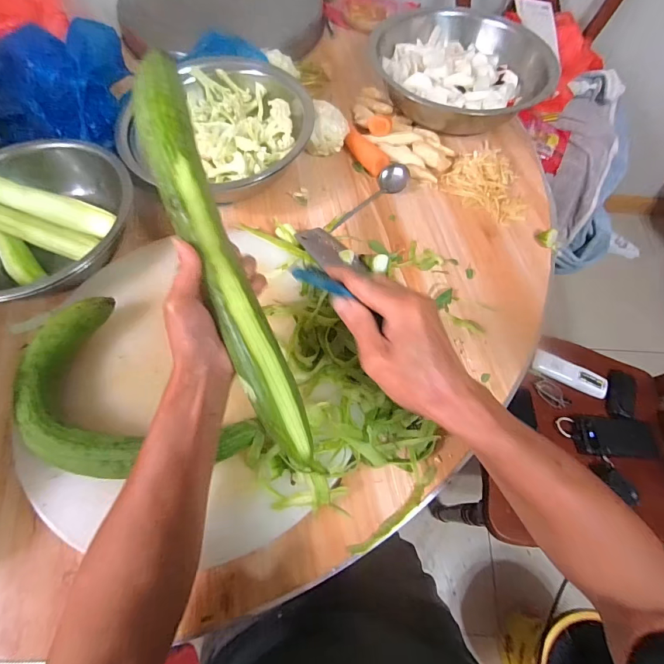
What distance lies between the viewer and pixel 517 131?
27.27 inches

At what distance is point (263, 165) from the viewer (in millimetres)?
589

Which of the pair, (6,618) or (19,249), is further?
(19,249)

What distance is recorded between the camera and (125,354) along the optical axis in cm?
49.5

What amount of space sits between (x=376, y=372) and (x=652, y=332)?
1478 millimetres

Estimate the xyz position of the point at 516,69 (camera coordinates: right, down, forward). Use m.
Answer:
(0.349, -0.497, 0.700)

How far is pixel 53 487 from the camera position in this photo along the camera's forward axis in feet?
1.42

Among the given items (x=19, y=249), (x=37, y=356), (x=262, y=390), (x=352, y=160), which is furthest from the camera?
(x=352, y=160)

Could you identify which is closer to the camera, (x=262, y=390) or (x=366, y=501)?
(x=262, y=390)

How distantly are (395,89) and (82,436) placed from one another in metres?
0.70

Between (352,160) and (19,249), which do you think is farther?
(352,160)

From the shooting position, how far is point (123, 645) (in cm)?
29.6

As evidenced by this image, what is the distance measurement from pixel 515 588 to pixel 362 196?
996 millimetres

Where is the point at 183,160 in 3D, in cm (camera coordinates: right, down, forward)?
(-14.1, -16.4, 36.1)

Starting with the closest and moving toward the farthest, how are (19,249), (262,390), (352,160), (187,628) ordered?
(262,390) → (187,628) → (19,249) → (352,160)

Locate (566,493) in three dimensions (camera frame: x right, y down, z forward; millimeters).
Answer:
(182, 123, 306)

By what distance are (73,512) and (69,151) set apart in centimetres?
49.0

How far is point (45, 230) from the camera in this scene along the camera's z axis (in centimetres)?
53.9

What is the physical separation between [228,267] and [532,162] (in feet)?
1.94

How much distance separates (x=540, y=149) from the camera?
0.85 m

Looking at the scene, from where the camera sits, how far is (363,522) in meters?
0.44

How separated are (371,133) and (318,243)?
0.25 meters

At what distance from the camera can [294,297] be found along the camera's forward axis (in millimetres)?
517
